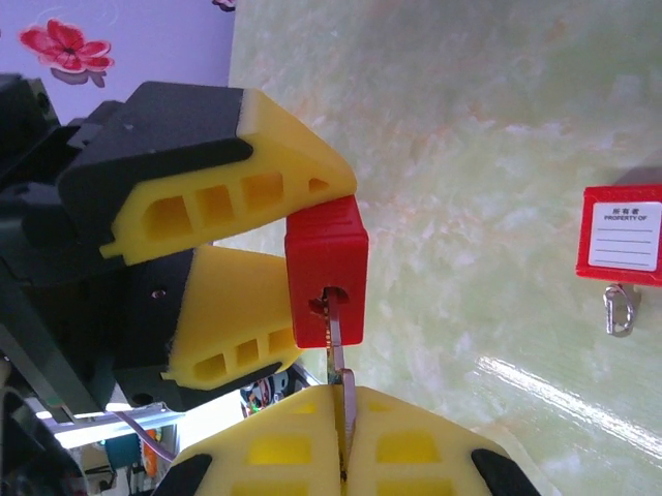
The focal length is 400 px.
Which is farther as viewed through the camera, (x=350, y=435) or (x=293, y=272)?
(x=293, y=272)

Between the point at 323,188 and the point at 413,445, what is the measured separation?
0.065 meters

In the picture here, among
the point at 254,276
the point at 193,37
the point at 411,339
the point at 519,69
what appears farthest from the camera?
the point at 193,37

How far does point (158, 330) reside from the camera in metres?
0.124

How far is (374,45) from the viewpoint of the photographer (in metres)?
0.360

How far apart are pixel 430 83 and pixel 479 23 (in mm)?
51

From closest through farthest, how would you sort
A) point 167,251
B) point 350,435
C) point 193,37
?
point 350,435
point 167,251
point 193,37

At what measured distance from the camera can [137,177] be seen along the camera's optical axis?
82mm

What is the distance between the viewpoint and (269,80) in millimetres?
533

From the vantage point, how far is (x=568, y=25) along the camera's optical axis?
224 millimetres

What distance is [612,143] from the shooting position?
0.205 m

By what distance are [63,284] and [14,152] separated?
0.033 metres

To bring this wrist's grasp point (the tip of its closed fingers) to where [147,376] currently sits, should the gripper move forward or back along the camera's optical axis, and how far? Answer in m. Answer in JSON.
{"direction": "forward", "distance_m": 0.023}

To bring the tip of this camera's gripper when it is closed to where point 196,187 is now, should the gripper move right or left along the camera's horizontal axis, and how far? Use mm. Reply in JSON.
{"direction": "left", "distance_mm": 32}

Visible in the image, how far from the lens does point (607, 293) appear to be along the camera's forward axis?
0.199 meters

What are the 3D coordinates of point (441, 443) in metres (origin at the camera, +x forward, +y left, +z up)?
(0.065, -0.017, -0.032)

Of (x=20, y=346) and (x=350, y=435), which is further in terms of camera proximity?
(x=20, y=346)

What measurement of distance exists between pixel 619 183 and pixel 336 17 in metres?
0.324

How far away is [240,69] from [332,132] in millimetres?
293

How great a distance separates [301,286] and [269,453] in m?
0.041

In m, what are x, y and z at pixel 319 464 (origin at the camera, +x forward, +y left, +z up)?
(0.060, 0.002, -0.033)

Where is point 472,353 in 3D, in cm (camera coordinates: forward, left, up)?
(27.2, -9.4, -7.1)

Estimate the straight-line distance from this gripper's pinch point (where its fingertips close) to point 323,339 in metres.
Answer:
0.025

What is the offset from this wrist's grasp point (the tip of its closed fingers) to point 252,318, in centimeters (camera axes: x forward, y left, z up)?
(3.3, 2.7, 1.5)

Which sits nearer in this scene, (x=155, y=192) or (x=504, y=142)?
(x=155, y=192)

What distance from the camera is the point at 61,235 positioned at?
82 millimetres

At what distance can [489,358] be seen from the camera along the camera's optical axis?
0.857 feet
